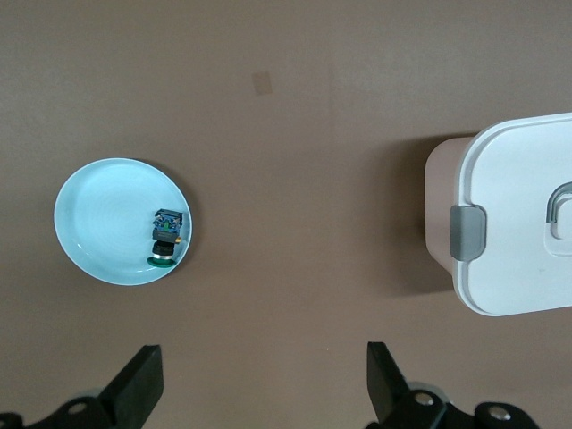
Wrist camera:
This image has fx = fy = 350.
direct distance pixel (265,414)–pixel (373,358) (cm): 55.3
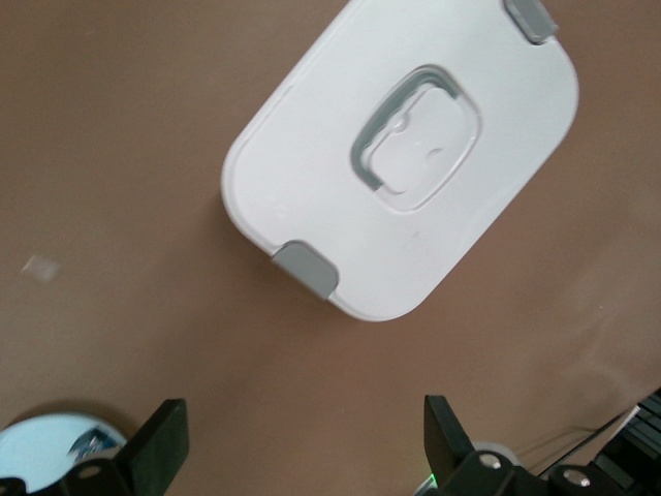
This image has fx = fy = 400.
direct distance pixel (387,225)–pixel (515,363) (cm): 41.6
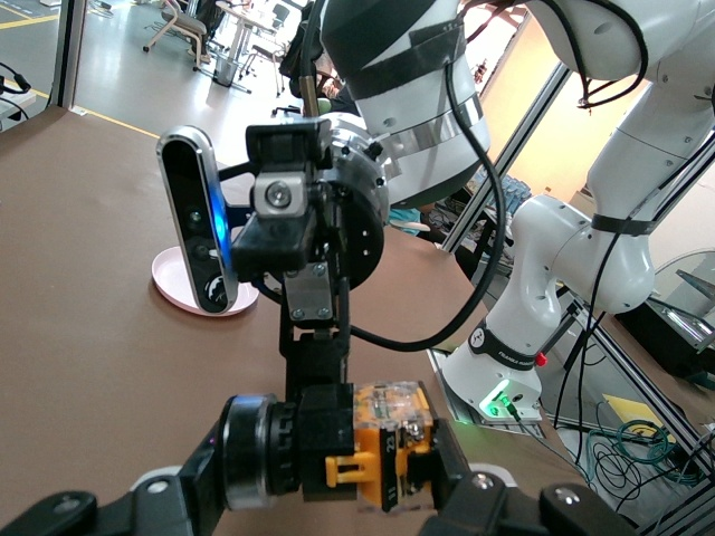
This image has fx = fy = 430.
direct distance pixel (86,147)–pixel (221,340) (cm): 67.7
